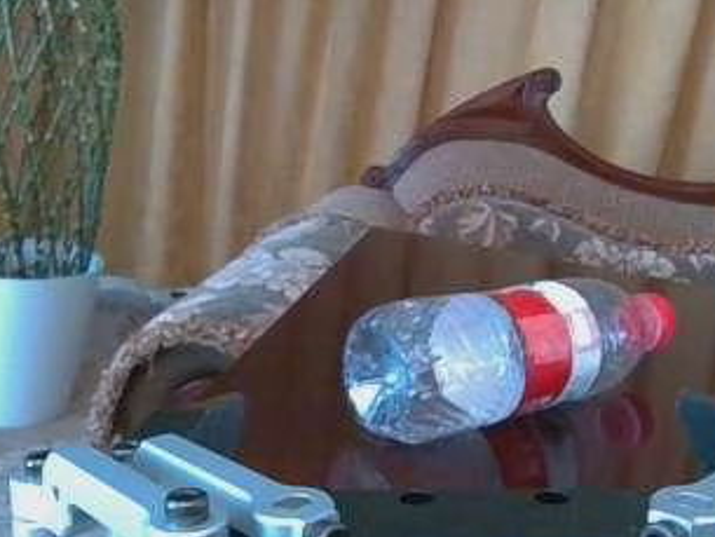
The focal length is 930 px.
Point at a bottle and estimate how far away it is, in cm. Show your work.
Position in the image: (495, 352)
Opposite edges: (497, 290), (522, 416)
Apparent span = sqrt((522 - 497)^2 + (416 - 290)^2) = 128 px
True span ≈ 6.0 cm
Distance from the camera = focal length * true span / apparent span = 930 * 6.0 / 128 = 43.6 cm
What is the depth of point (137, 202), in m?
2.61
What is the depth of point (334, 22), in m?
2.43
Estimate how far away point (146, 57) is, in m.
2.53
